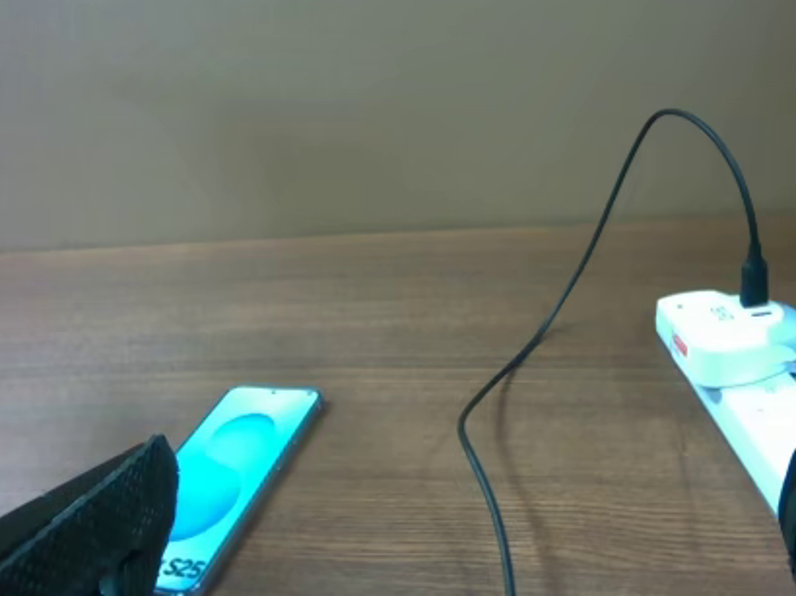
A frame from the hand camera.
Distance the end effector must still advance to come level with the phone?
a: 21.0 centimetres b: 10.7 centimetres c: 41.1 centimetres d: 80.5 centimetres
a
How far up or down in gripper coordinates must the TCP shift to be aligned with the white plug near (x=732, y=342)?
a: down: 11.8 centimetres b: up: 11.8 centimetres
a
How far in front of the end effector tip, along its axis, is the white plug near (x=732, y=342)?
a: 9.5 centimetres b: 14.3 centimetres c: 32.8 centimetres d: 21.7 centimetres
d
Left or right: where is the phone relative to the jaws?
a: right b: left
b
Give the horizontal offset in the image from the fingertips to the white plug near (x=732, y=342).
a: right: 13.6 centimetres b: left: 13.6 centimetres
a
